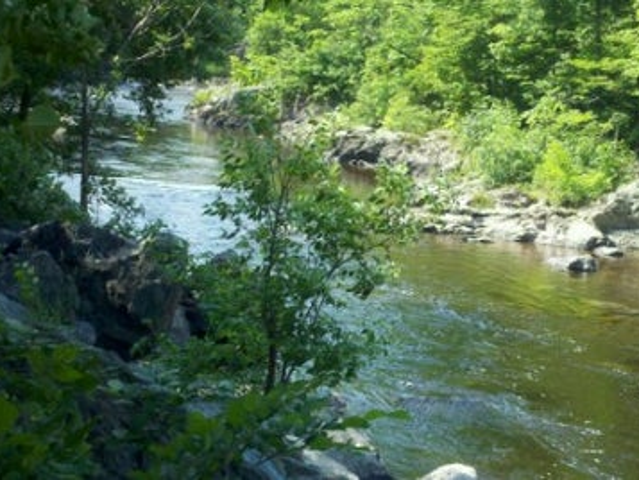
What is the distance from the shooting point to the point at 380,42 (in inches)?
1960

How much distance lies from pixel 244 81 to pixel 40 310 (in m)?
4.68

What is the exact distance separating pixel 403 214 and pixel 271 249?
3.84 feet

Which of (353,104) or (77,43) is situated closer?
(77,43)

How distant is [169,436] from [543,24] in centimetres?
3695

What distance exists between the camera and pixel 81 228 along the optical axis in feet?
39.2

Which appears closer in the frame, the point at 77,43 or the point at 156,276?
the point at 77,43

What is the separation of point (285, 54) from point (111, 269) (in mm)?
27074

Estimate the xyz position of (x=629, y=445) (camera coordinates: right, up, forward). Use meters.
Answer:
(3.54, -2.35, 12.72)

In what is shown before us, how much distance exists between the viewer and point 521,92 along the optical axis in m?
40.1

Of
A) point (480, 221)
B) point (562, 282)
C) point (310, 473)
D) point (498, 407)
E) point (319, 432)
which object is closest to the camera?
point (319, 432)

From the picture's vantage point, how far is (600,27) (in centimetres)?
3679

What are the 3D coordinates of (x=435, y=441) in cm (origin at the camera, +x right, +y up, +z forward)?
(127, -221, 1234)

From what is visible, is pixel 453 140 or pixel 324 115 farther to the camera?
pixel 453 140

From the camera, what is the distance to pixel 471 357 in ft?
52.4

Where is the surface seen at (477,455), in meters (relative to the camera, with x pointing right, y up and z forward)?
(1.68, -2.31, 12.02)

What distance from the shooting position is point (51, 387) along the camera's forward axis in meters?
2.82

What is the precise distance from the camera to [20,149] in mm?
9752

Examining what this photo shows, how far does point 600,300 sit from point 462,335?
488 centimetres

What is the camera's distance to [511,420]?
13.3m

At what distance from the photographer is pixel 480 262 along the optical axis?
78.2ft

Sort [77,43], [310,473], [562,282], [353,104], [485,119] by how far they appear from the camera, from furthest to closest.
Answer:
[353,104]
[485,119]
[562,282]
[310,473]
[77,43]

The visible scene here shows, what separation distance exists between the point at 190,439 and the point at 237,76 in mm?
8476
